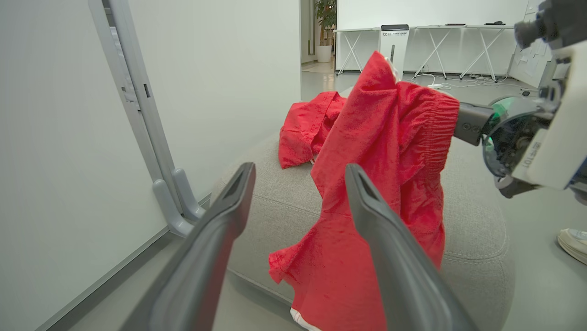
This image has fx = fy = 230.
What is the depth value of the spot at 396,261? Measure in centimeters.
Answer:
6.4 centimeters
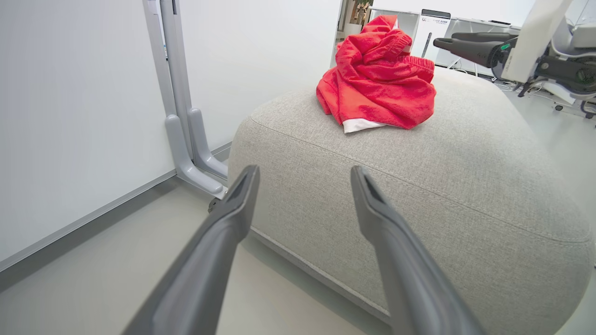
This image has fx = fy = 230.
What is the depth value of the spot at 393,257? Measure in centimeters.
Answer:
6.7 centimeters
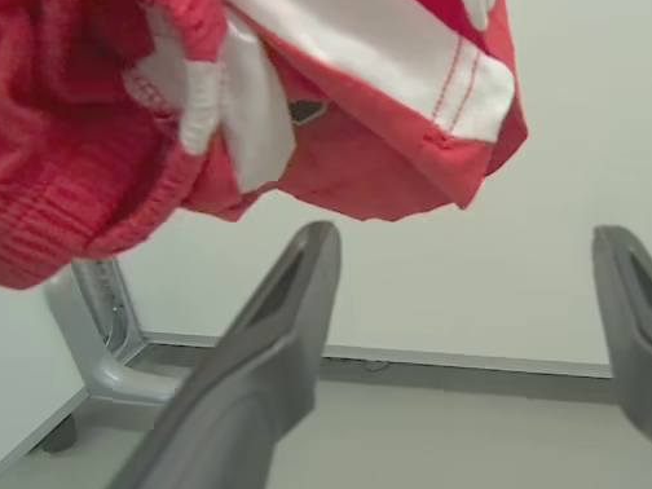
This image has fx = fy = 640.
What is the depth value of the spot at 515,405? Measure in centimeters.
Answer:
83.6 centimeters
